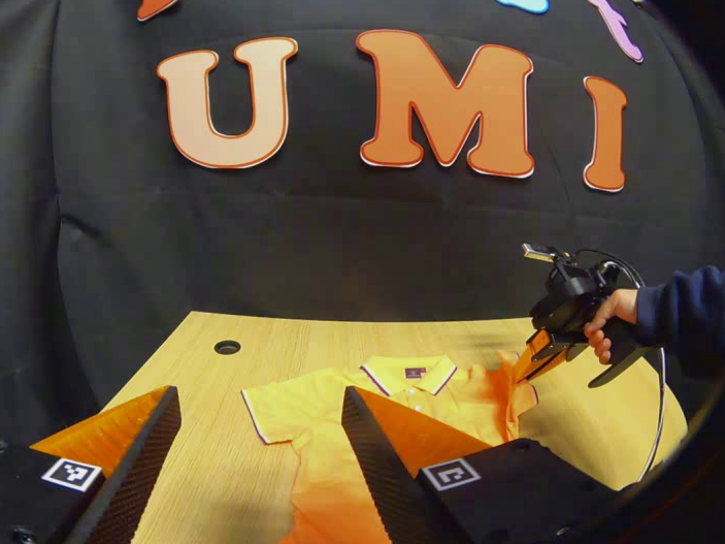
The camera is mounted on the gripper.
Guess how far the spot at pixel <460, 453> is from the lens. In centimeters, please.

10 cm

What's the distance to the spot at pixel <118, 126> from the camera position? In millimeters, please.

521 mm

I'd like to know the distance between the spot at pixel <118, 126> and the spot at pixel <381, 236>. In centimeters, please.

67 cm

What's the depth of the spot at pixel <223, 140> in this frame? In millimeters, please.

595 mm

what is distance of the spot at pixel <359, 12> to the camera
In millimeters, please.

491 mm

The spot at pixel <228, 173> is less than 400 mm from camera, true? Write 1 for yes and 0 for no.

0

